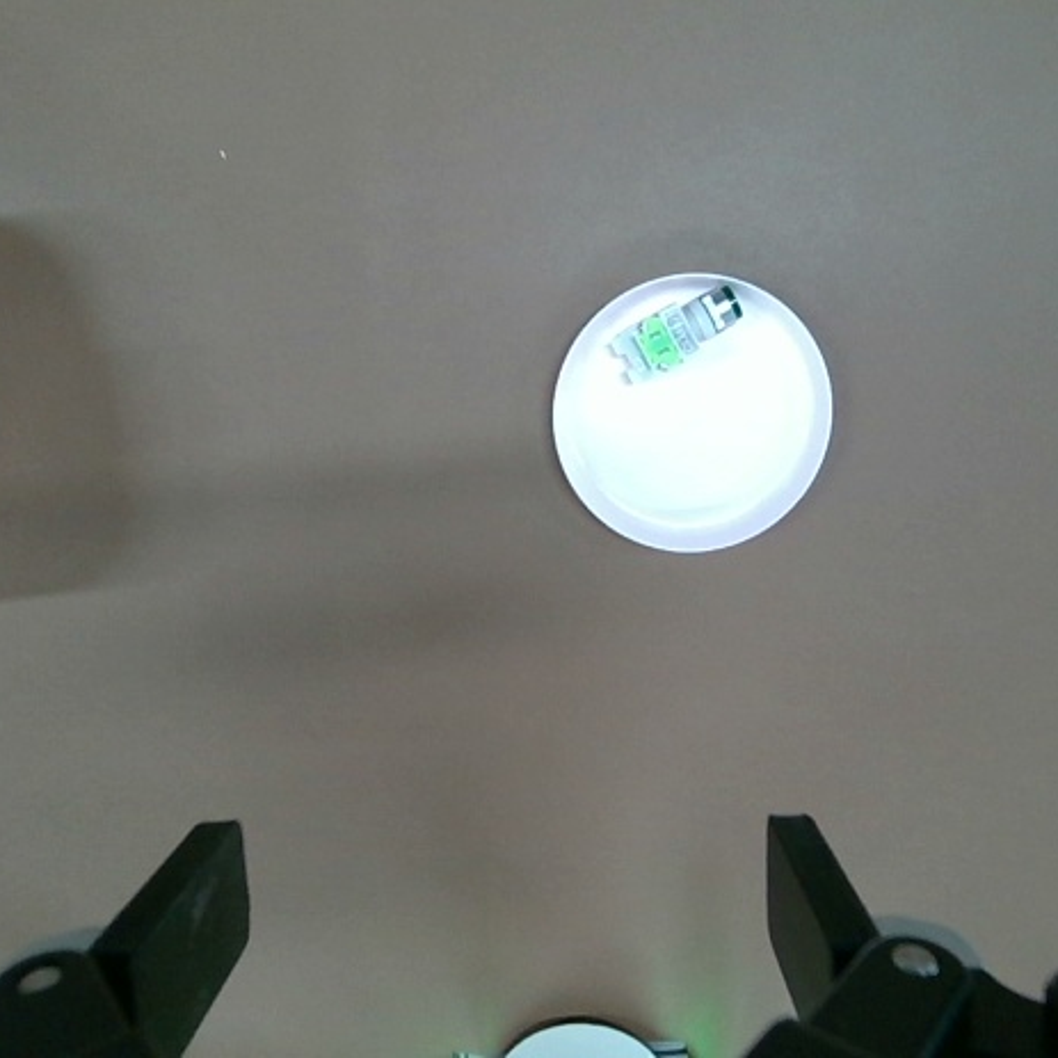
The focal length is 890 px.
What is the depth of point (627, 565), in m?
0.625
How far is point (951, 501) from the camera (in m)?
0.612
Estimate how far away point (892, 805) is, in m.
0.662
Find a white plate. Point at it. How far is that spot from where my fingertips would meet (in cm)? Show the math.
Where the fingertips would meet: at (506, 835), depth ≈ 16.4 cm
White plate: at (693, 458), depth ≈ 60.5 cm
Forward = object depth − fingertip depth = 60.5 − 16.4 = 44.1 cm
Right of the fingertips ≈ 9.9 cm
Down from the fingertips ≈ -9.7 cm
Distance = √(forward² + right² + down²) = √(44.1² + 9.9² + (-9.7)²) = 46.2 cm
